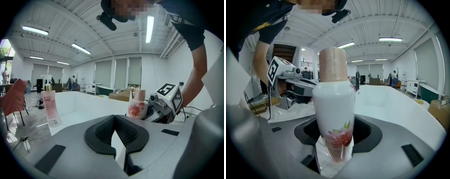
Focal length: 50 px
Q: Report the depth difference of the spot at x=84, y=74 with respect to the spot at x=131, y=52.
(A) 0.77 metres
(B) 1.49 metres
A: (B) 1.49 metres
Q: Report the depth difference of the spot at x=70, y=75 with respect to the spot at x=92, y=51.
(A) 1.47 metres
(B) 2.12 metres
(C) 3.06 metres
A: (A) 1.47 metres
Q: Report the depth difference of the spot at x=68, y=85 with respect to the spot at x=129, y=69.
(A) 0.29 metres
(B) 0.60 metres
(C) 0.14 metres
A: (B) 0.60 metres
Q: For this image, determine the depth of the spot at x=96, y=59.
(A) 1.35 metres
(B) 3.93 metres
(C) 2.30 metres
(D) 0.79 metres
A: (B) 3.93 metres
